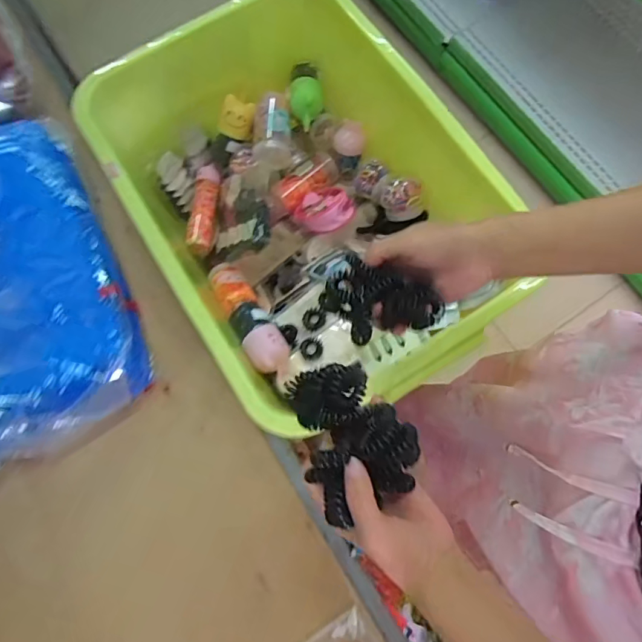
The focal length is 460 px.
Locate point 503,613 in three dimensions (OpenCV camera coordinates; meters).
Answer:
(0.120, 0.192, 0.300)

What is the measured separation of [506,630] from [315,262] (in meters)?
0.545

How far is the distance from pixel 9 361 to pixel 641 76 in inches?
64.60

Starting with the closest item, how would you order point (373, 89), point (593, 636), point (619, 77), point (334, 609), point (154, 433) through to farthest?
point (593, 636), point (334, 609), point (154, 433), point (373, 89), point (619, 77)

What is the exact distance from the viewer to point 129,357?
45.8 cm

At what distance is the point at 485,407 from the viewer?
543 mm

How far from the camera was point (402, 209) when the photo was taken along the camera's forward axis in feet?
2.191

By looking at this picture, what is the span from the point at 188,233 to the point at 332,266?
0.249 m

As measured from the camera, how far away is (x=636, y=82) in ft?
4.217

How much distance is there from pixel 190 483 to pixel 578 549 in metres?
0.361

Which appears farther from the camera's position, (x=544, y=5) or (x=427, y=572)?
(x=544, y=5)

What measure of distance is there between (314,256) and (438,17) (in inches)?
43.85

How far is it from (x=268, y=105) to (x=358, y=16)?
171mm

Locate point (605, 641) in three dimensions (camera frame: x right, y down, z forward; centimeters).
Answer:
(18.4, 20.7, 29.6)

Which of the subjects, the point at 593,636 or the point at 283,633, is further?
the point at 283,633

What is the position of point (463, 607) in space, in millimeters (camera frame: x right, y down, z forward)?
(94, 189, 301)

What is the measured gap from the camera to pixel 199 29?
622 millimetres

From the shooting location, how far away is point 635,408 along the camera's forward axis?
32.9 centimetres

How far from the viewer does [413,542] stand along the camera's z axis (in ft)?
1.013

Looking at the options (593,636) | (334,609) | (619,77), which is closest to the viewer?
(593,636)

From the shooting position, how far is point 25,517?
1.610 ft

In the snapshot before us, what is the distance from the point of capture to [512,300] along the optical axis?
498 millimetres

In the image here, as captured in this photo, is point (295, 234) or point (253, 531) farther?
point (295, 234)
